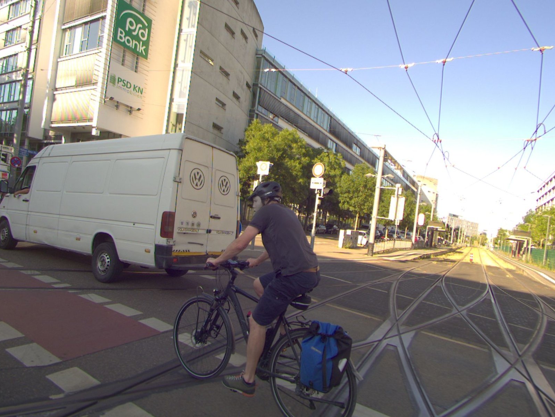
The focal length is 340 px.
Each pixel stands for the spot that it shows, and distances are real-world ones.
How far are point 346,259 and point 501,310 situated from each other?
865 centimetres

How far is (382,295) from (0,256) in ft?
28.8

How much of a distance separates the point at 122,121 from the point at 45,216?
2711 cm

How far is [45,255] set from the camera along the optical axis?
8.05 m

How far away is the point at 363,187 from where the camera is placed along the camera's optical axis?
31.5m

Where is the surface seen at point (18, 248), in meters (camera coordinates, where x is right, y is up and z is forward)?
(-5.97, -0.88, 7.75)

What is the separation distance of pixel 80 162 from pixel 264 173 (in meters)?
10.3

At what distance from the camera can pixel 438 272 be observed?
17.1 m

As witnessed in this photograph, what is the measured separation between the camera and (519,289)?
14.3 m

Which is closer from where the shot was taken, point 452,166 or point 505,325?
point 505,325

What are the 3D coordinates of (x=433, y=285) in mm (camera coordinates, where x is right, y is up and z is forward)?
(5475, -2597, 12047)

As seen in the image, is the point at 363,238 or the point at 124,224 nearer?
the point at 124,224

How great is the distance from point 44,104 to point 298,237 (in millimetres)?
40313

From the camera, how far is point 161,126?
115 ft

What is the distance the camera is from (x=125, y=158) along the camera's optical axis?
19.6 feet

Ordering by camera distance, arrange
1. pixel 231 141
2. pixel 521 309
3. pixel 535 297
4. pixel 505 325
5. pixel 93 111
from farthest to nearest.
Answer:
1. pixel 231 141
2. pixel 93 111
3. pixel 535 297
4. pixel 521 309
5. pixel 505 325

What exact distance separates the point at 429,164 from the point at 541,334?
14.5 m

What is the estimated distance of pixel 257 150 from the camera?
31.4 metres

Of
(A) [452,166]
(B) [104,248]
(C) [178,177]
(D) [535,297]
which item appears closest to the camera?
(C) [178,177]

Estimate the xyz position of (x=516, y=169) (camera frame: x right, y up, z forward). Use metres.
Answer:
(12.17, 1.91, 17.76)

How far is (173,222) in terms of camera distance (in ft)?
16.8

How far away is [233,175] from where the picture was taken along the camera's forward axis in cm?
615
